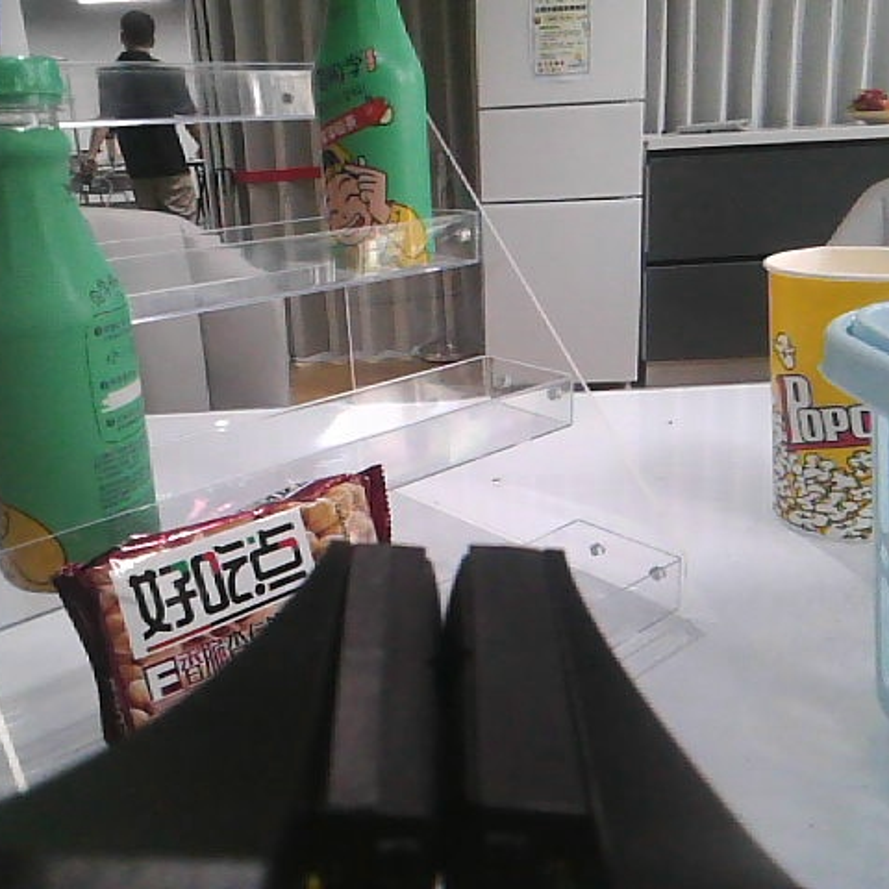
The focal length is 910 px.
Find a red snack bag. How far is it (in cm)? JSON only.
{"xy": [163, 606], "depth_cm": 34.2}
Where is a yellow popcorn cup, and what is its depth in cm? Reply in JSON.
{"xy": [823, 467], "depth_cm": 58.5}
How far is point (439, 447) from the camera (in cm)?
48.1
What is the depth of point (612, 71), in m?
3.189
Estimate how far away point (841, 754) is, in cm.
40.3
